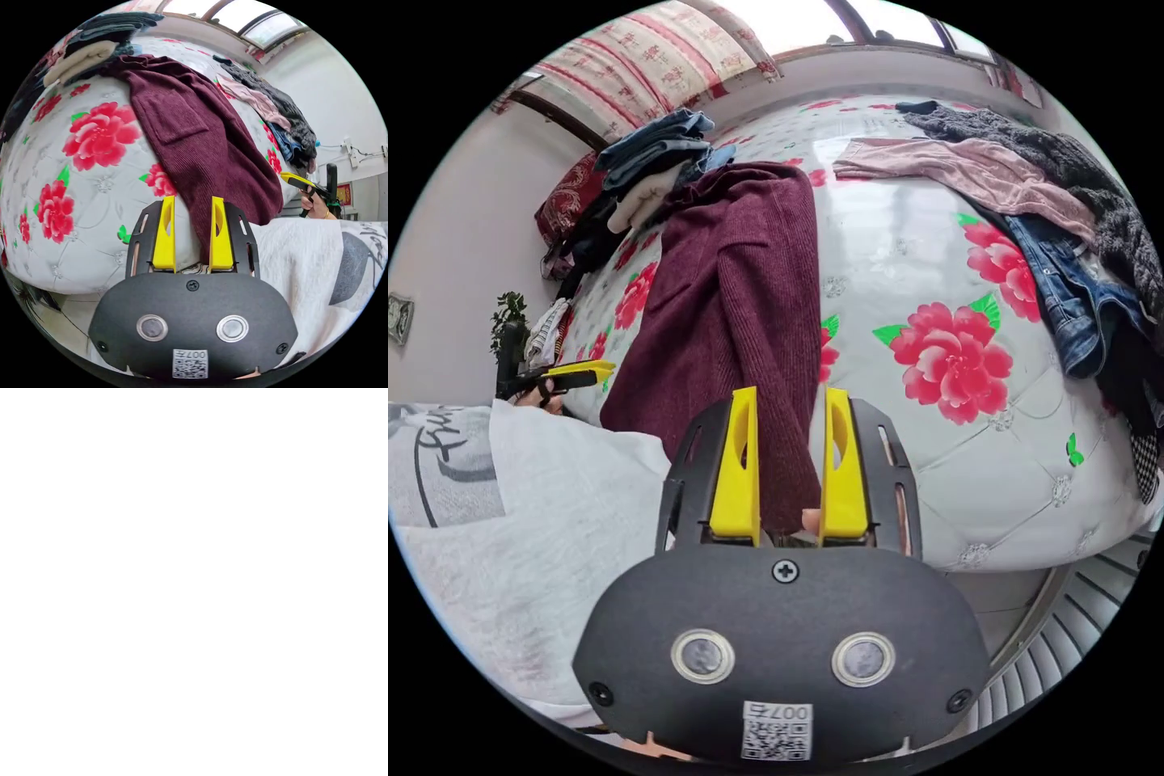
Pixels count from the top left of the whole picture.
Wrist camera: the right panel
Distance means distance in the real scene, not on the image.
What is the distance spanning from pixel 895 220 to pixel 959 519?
36.4cm

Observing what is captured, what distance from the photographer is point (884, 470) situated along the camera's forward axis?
7.3 centimetres

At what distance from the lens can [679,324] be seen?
0.297 m

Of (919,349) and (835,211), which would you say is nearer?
(919,349)

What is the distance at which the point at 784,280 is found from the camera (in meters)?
0.258

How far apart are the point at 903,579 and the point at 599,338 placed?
747 mm

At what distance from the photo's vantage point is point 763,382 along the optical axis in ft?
0.715

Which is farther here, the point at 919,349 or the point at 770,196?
the point at 770,196

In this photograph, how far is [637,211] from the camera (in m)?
0.522

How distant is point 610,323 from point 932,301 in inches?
27.16

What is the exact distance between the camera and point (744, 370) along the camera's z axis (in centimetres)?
22.8

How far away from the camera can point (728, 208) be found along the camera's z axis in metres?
0.317

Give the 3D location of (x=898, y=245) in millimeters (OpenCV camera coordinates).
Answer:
(155, -190, 226)

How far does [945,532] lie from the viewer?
142mm

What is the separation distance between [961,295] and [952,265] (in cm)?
4.6

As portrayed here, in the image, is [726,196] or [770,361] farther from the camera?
[726,196]

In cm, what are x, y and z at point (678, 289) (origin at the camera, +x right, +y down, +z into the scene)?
(-16.2, -17.6, 33.6)

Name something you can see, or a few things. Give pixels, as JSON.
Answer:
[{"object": "pink garment", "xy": [954, 169]}, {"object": "dark grey knit", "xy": [1083, 178]}]
